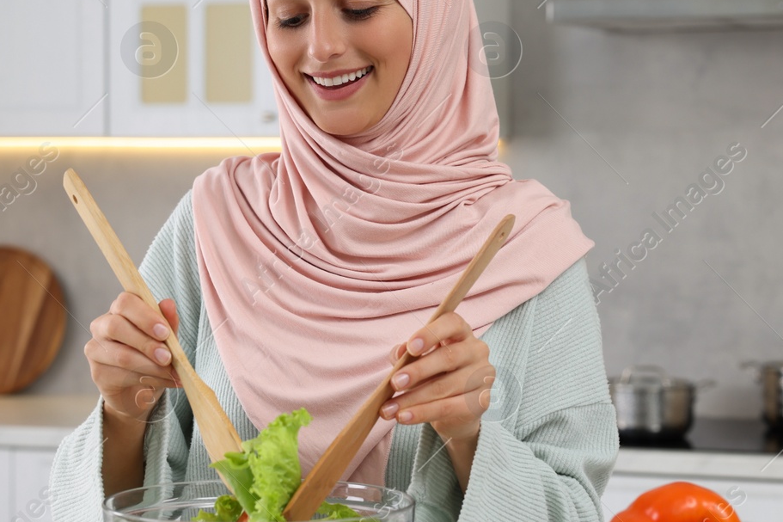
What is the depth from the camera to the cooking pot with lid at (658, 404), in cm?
259.6
